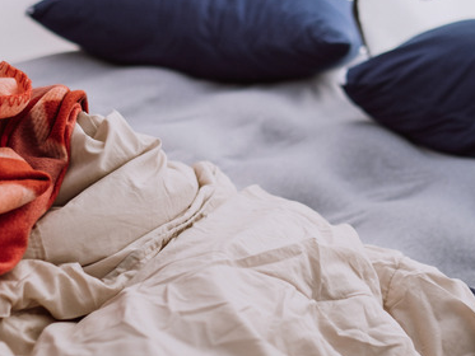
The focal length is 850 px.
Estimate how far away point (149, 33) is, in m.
1.601
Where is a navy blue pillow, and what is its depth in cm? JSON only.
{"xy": [206, 22], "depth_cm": 160.3}
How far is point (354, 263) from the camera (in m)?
0.930
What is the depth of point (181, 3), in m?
1.628
